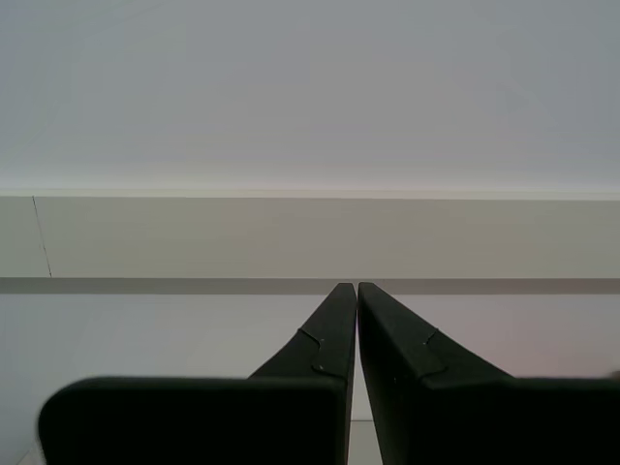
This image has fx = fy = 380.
I'd like the distance from the camera to the spot at pixel (40, 305). (Unit: cm) Use a full sentence.
The distance from the camera to the spot at pixel (40, 305) is 49.4 cm.
depth from camera for the spot at pixel (483, 19)
(Unit: cm) Use a full sentence.
Relative to the camera, the spot at pixel (483, 19) sits at a depth of 36.7 cm.
Give me the range from the camera to the spot at pixel (154, 209). (Unit: cm) Use a full sentence.
The distance between the lens and the spot at pixel (154, 209) is 42.7 cm.
If I drew a straight line from the spot at pixel (433, 100) to the spot at pixel (40, 305), how long would it be? (Unit: cm) Use a full sentence.
The 3D distance between the spot at pixel (433, 100) and the spot at pixel (40, 305) comes to 55.1 cm.
I wonder if the spot at pixel (220, 223) is further away from the camera than the spot at pixel (249, 336).
No.
Is the spot at pixel (433, 100) more distant from the camera than 16 cm?
Yes.
